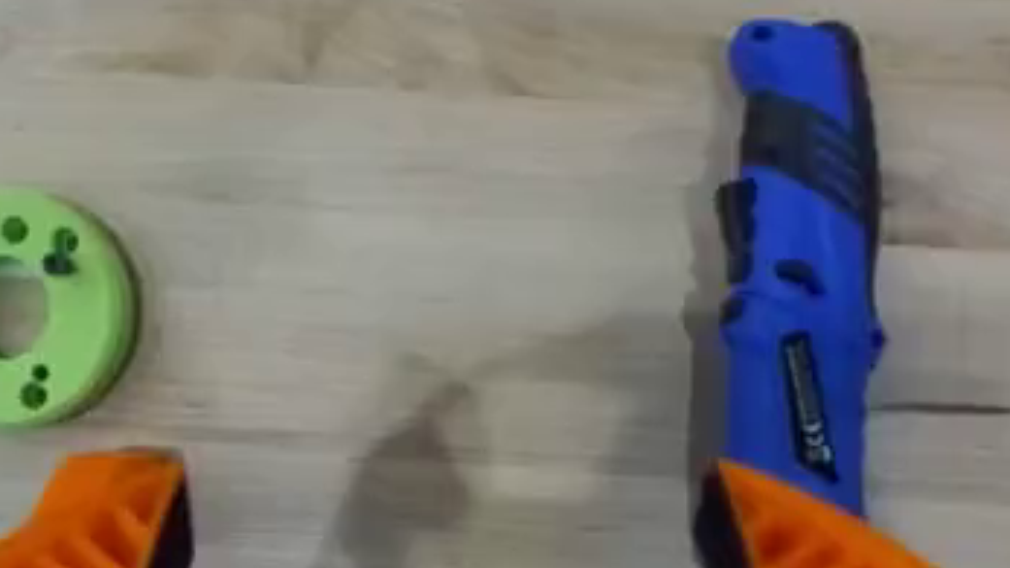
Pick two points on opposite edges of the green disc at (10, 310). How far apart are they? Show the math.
Real size ≈ 8.6 cm
Endpoints: (10, 187), (10, 423)
Size in the image = 423 - 187 = 236 px
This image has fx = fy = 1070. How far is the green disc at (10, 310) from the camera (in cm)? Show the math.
Distance = focal length * real size / size in the image = 1070 * 8.6 / 236 = 39.0 cm
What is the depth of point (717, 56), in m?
0.392
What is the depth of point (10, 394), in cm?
38.7
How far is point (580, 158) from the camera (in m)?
0.395
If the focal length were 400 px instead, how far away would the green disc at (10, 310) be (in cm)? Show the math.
Distance = focal length * real size / size in the image = 400 * 8.6 / 236 = 14.6 cm
